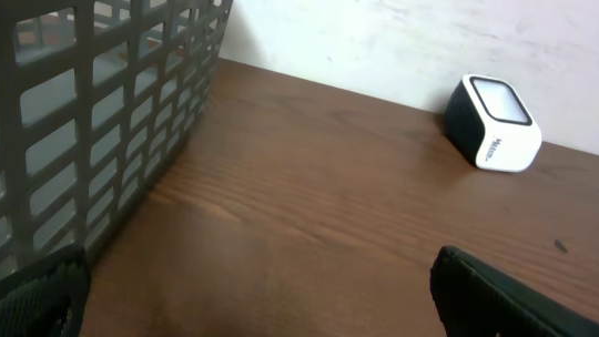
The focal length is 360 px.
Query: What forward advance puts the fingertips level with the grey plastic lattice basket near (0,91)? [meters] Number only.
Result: 0.031
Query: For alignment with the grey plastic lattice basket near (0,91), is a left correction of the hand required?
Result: yes
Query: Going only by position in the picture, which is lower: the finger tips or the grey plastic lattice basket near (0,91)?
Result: the finger tips
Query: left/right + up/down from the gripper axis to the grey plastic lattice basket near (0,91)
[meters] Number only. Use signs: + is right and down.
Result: -0.076, -0.038
